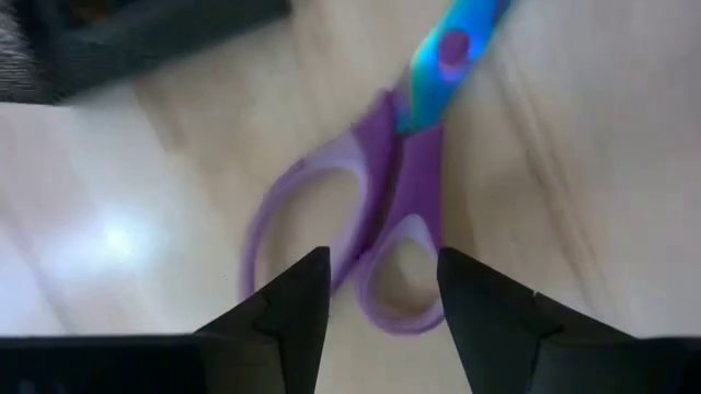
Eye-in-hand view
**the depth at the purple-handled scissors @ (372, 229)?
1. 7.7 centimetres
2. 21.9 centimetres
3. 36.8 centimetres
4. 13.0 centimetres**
4.

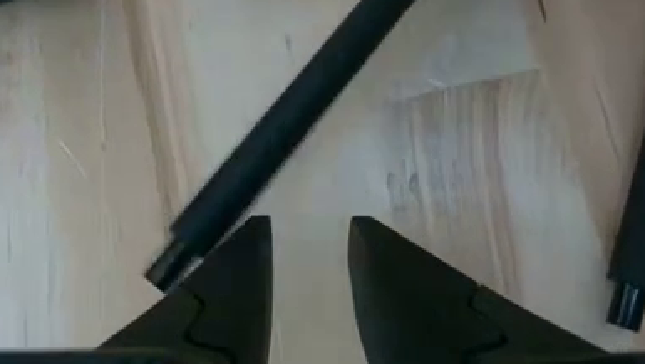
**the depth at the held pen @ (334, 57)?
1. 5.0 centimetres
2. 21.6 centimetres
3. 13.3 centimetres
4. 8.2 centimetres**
3.

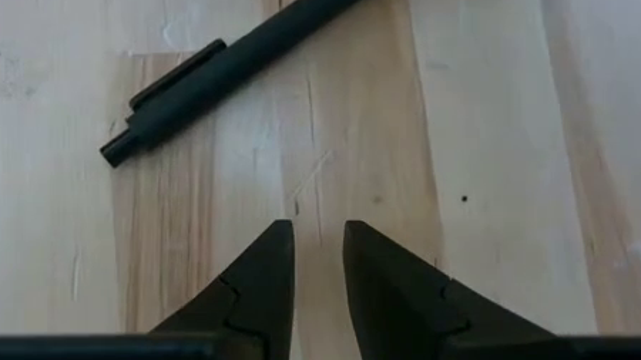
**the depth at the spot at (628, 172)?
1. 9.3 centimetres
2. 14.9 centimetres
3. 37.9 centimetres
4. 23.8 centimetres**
2.

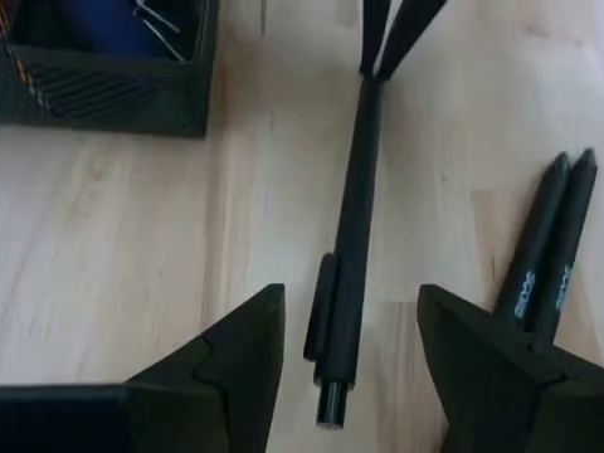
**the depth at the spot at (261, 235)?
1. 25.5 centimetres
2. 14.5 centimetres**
2.

